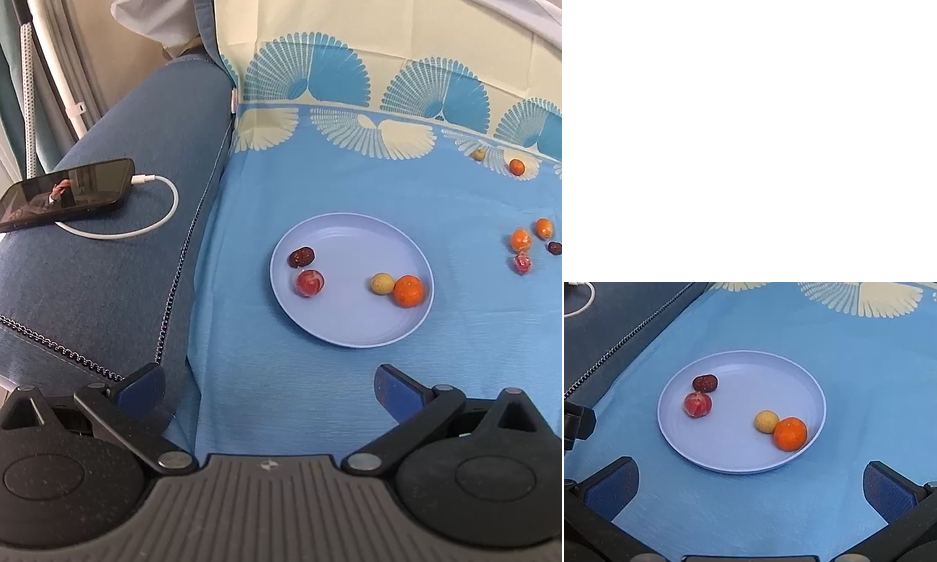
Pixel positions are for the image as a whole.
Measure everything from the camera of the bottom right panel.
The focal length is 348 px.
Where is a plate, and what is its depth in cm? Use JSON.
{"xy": [708, 457], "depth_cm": 37.5}
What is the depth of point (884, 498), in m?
0.113
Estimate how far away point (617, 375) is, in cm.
47.6
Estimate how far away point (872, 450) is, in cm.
37.9
